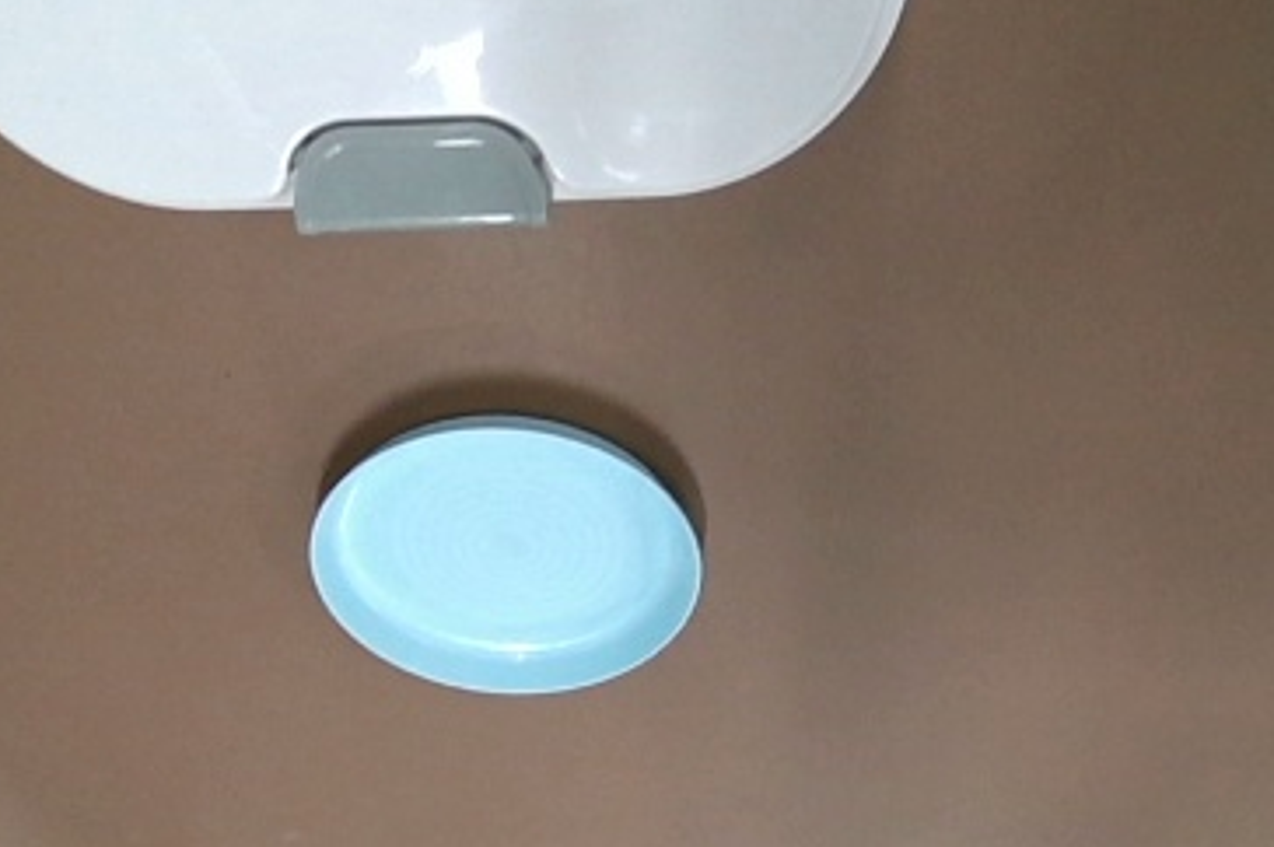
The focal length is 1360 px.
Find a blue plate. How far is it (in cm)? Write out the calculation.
Pixel: (498, 554)
Endpoints: (313, 554), (698, 554)
Apparent size = 698 - 313 = 385 px
True size ≈ 18.6 cm
Distance = focal length * true size / apparent size = 1360 * 18.6 / 385 = 65.7 cm
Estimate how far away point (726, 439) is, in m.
0.61
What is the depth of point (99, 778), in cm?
82.6
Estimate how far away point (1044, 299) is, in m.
0.56
